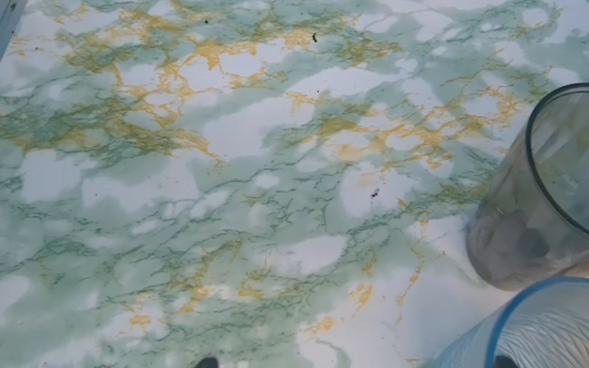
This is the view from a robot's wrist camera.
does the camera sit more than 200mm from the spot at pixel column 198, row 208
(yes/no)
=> Yes.
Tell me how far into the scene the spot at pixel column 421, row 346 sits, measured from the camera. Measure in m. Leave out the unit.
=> 0.288
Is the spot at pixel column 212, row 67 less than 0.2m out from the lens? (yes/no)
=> No.
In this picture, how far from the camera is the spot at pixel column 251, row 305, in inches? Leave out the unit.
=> 12.1
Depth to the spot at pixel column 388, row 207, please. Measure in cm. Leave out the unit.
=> 32.6
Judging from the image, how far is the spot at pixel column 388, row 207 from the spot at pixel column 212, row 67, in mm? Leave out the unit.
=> 195
